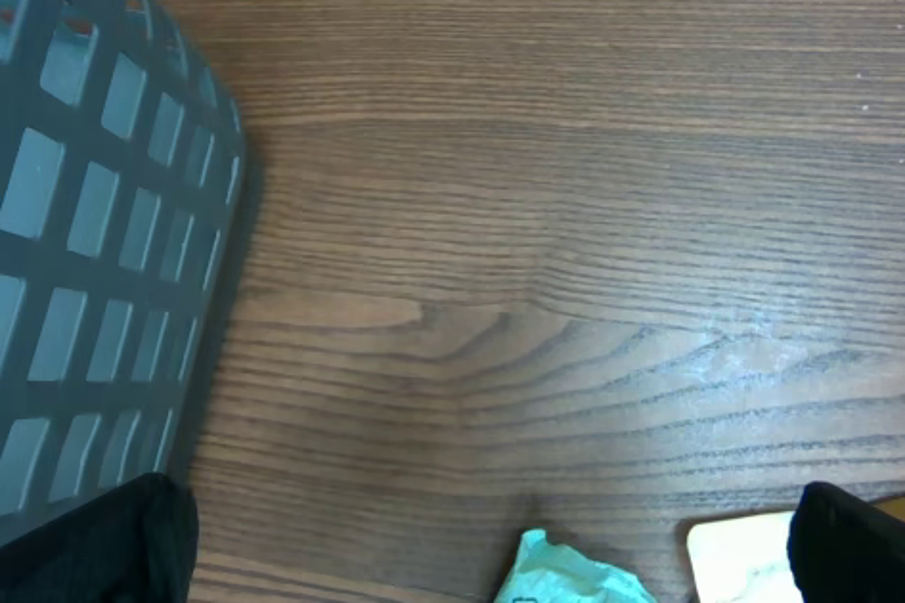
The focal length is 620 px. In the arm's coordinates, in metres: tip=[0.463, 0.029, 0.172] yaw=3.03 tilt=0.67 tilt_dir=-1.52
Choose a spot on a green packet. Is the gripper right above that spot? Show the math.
Green packet: at (569, 594)
Spot straight below the gripper: (533, 451)
Offset right in the image: about 0.015 m
Offset up in the image: about -0.051 m
Image right, in the arm's axes = (cos(yaw), sin(yaw)) = (cos(3.03), sin(3.03)) = (-0.994, 0.111)
Image up, in the arm's axes = (-sin(yaw), cos(yaw)) = (-0.111, -0.994)
Move = offset right * image right + offset up * image up = 0.015 * (-0.994, 0.111) + (-0.051) * (-0.111, -0.994) = (-0.009, 0.052) m
New position = tip + move = (0.463, 0.029) + (-0.009, 0.052) = (0.454, 0.081) m
Distance to move = sqrt((-0.009)^2 + 0.052^2) = 0.053 m
Lined up (within 0.02 m)? 0.053 >= 0.02, so no
